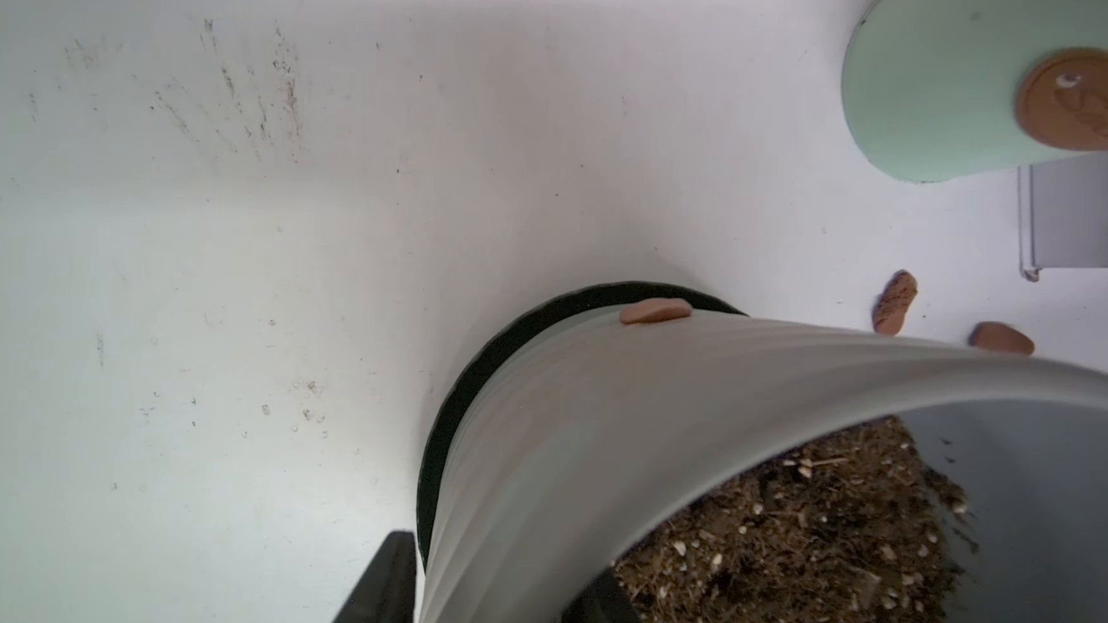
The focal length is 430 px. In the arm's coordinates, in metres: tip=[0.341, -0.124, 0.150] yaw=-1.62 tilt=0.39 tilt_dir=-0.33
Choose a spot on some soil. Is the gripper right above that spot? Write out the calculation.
Soil: at (790, 586)
Going straight down, the gripper lands at: (491, 551)
Gap right in the picture: about 0.110 m
Gap up in the picture: about -0.048 m
Picture right, in the arm's axes = (cos(yaw), sin(yaw)) = (cos(-1.62), sin(-1.62)) = (-0.049, -0.999)
Picture up, in the arm's axes = (-sin(yaw), cos(yaw)) = (0.999, -0.049)
Move = gap right * picture right + gap up * picture up = 0.110 * (-0.049, -0.999) + (-0.048) * (0.999, -0.049) = (-0.053, -0.108) m
New position = tip + move = (0.341, -0.124) + (-0.053, -0.108) = (0.288, -0.232) m
Length of the move = sqrt((-0.053)^2 + (-0.108)^2) = 0.120 m
Lined up (within 0.02 m)? 0.120 >= 0.02, so no
